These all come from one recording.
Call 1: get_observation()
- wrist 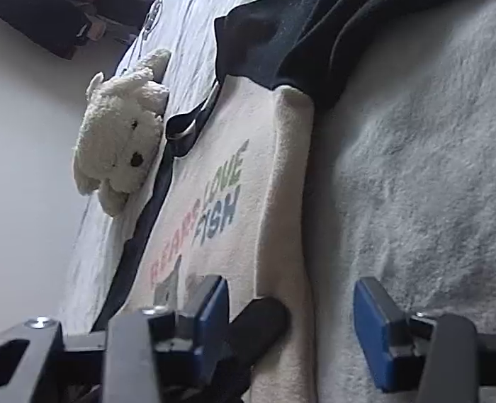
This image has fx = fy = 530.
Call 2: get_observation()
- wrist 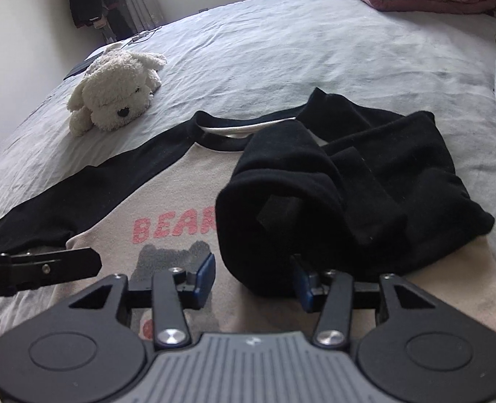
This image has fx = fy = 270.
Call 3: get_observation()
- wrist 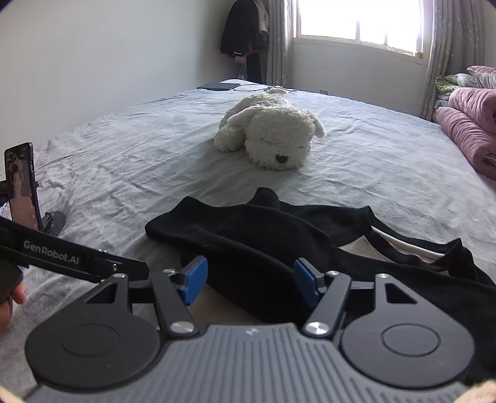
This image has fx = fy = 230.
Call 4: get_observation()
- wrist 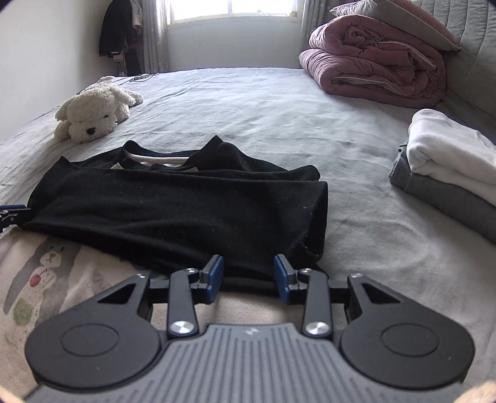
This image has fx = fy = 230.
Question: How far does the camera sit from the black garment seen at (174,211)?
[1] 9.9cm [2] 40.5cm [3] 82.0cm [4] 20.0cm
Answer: [4]

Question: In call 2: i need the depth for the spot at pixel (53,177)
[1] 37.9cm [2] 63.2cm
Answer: [1]

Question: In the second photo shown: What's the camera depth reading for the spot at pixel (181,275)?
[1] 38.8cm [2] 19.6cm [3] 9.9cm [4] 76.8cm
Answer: [3]

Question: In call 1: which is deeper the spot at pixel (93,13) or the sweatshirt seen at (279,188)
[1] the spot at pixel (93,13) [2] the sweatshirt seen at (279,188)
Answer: [1]

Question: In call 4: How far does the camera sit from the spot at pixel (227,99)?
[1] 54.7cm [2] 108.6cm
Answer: [1]

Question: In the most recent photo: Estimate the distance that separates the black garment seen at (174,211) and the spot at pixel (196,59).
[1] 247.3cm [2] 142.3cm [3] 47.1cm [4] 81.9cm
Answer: [1]

